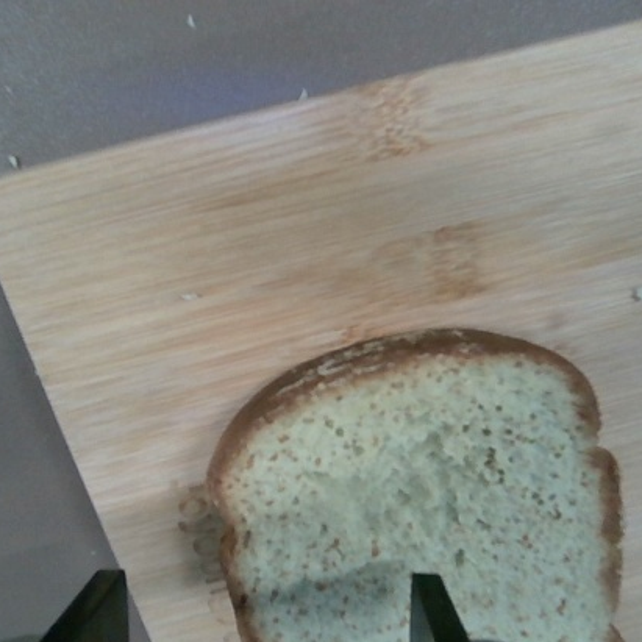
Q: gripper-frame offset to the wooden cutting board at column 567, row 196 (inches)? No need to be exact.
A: 3 right / 4 up / 0 back
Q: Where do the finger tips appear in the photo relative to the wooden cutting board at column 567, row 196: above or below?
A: below
